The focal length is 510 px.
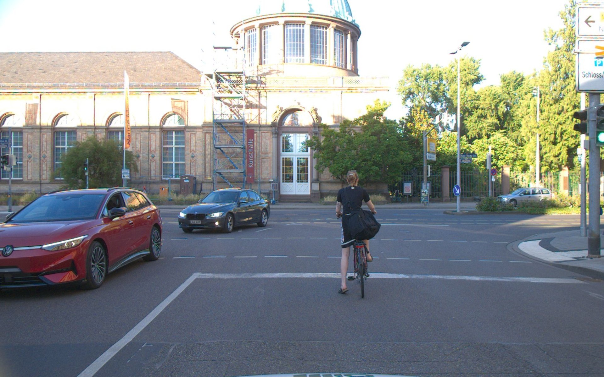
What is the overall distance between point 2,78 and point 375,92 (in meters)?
35.0

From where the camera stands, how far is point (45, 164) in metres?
45.9

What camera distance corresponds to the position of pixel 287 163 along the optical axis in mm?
45119

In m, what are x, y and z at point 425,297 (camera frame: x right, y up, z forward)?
(1.69, -1.52, 7.24)

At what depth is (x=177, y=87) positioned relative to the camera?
45.4 meters

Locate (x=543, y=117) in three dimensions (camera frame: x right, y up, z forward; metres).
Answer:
(21.19, 5.83, 45.60)

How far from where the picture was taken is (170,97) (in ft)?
150

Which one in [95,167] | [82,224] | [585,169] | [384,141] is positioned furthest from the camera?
[585,169]

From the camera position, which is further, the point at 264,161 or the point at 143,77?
the point at 143,77

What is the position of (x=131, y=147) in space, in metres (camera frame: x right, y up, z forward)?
(-14.36, 2.99, 41.66)

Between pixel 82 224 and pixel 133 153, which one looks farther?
pixel 133 153

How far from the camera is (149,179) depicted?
45588 mm

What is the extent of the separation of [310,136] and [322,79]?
4948 mm

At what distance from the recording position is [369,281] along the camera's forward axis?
8246 millimetres

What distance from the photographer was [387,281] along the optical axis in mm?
8384

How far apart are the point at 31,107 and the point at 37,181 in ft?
20.9

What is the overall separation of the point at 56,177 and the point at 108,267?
36744mm

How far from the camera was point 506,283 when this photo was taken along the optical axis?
331 inches

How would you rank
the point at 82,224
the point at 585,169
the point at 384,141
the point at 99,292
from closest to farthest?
the point at 99,292 < the point at 82,224 < the point at 384,141 < the point at 585,169

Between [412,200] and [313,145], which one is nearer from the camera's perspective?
[313,145]

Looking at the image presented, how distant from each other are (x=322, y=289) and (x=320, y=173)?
123 ft

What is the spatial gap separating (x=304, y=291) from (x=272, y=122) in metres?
37.4

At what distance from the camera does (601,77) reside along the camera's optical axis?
11.2m
